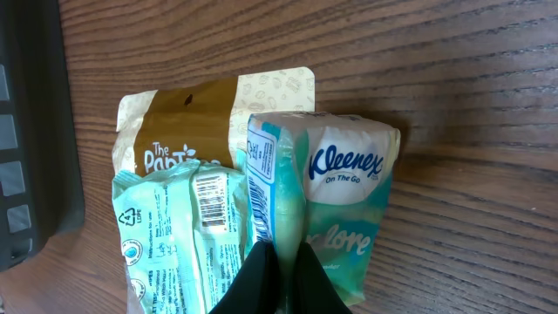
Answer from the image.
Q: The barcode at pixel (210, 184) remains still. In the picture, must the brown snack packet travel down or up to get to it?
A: down
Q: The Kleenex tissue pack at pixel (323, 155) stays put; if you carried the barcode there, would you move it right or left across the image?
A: right
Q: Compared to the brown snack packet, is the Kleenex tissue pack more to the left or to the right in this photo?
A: right
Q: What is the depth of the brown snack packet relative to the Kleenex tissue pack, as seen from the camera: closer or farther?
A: farther
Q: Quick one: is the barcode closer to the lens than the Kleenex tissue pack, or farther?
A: farther
